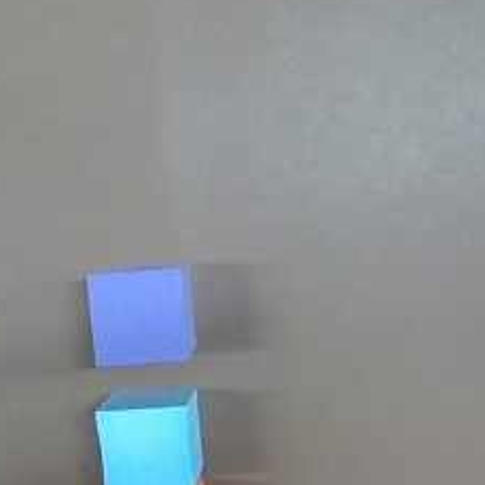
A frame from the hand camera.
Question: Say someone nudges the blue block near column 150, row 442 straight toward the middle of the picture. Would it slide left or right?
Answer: right

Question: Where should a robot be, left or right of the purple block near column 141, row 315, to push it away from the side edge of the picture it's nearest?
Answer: left

